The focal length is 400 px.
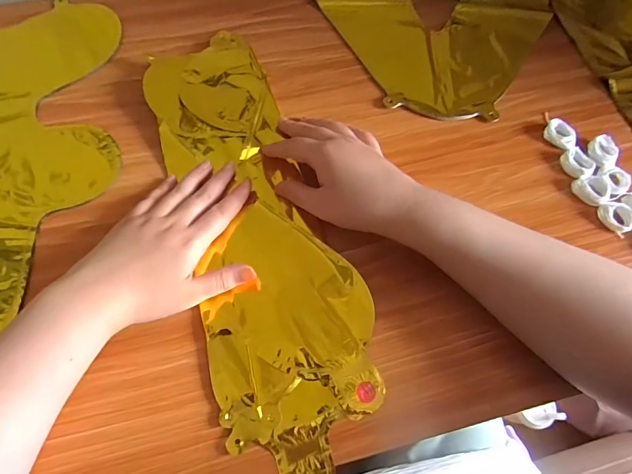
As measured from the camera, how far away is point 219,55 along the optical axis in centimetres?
43.7

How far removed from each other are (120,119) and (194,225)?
6.38 inches

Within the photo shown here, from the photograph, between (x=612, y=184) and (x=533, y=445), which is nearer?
(x=612, y=184)

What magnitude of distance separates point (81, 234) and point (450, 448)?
0.466 m

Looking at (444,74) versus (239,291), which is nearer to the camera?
(239,291)

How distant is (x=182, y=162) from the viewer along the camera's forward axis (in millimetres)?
386

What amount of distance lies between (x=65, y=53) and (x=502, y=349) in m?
0.529

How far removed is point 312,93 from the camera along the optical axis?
42.9 cm

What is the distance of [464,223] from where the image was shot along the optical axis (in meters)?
0.301

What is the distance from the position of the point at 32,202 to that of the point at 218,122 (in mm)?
186

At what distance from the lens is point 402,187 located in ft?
1.027

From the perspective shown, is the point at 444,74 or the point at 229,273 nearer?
the point at 229,273

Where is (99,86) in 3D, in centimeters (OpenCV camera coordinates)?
(-23.1, -16.1, 42.3)

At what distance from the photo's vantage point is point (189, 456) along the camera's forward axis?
11.33 inches

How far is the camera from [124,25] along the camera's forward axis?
17.72 inches

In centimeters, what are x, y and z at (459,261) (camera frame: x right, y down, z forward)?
(10.9, 1.9, 30.8)

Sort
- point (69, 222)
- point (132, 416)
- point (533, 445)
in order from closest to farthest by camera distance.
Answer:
1. point (132, 416)
2. point (69, 222)
3. point (533, 445)

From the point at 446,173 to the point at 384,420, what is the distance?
0.239 meters

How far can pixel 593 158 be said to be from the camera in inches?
16.03

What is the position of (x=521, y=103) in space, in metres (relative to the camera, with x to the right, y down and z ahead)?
(0.220, -0.143, 0.435)

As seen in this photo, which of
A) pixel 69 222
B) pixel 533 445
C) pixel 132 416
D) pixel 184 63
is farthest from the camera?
pixel 533 445

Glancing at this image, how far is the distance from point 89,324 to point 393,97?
0.356 m

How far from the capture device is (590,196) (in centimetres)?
38.8
